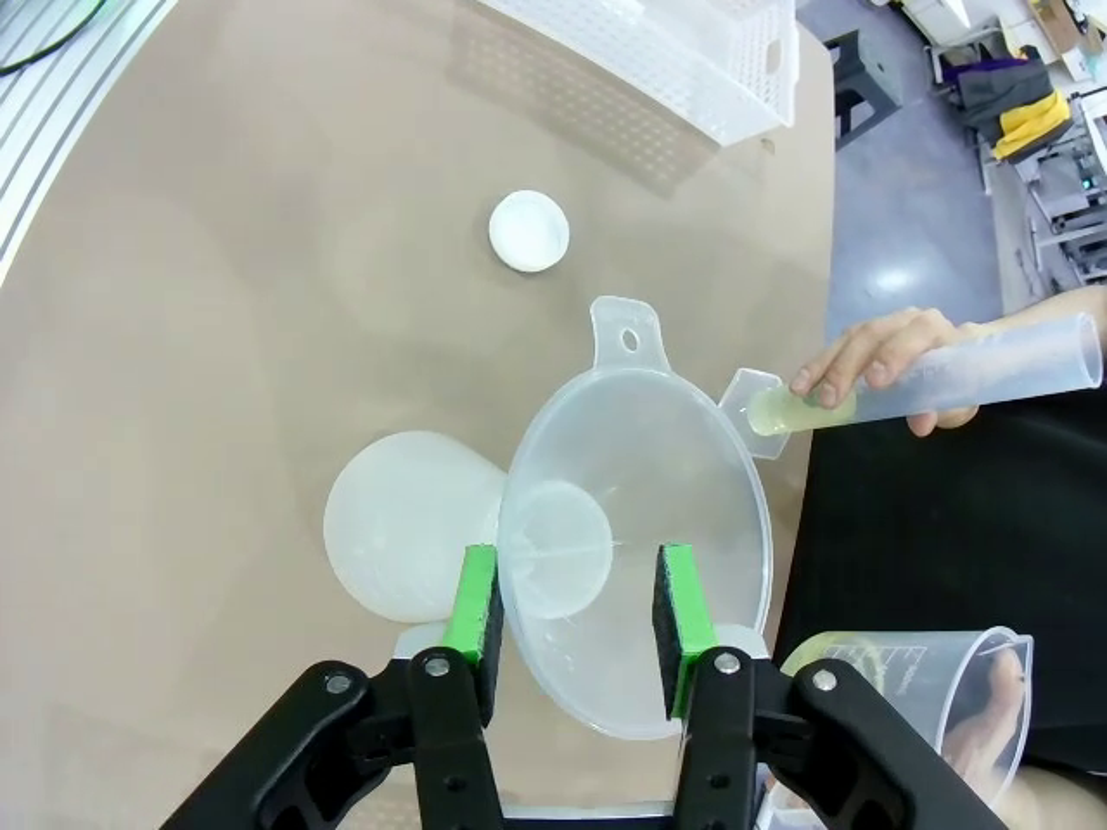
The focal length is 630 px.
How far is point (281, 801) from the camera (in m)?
0.076
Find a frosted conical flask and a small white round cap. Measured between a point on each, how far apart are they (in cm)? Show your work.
Frosted conical flask: at (407, 528), depth: about 34.3 cm
Small white round cap: at (528, 230), depth: about 39.3 cm
Gap in the image plane: about 19.5 cm
Depth gap = 39.3 - 34.3 = 5.0 cm
Straight-line distance = sqrt(gap in the image plane^2 + depth gap^2) = sqrt(19.5^2 + 5.0^2) = 20.1 cm
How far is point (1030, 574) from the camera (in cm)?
32.1
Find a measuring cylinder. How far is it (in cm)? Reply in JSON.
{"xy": [969, 370], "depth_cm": 29.5}
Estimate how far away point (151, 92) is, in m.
0.286
